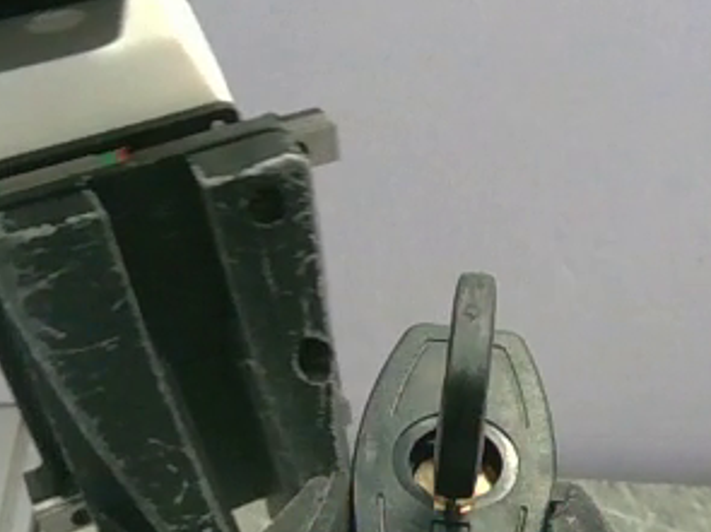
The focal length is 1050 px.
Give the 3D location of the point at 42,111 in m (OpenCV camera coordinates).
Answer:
(-0.056, -0.027, 0.203)

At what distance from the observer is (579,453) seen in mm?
840

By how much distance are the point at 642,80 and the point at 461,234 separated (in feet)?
0.51

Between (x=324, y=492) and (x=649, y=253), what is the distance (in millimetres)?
648

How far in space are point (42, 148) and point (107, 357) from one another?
0.04m

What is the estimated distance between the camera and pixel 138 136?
207 millimetres

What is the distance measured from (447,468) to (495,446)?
1.3cm

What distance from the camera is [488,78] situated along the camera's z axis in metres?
0.66

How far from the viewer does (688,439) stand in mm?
846

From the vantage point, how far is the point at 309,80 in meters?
0.65

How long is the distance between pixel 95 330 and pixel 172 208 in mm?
27

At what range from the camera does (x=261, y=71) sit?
647mm

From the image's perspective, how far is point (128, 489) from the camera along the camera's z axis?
0.686ft

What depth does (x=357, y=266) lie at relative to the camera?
0.72 m

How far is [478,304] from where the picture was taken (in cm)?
13.9

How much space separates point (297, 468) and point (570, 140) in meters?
0.52

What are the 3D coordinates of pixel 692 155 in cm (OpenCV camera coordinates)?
(23.2, -7.6, 70.4)

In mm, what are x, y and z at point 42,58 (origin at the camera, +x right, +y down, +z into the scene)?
(-54, -36, 196)
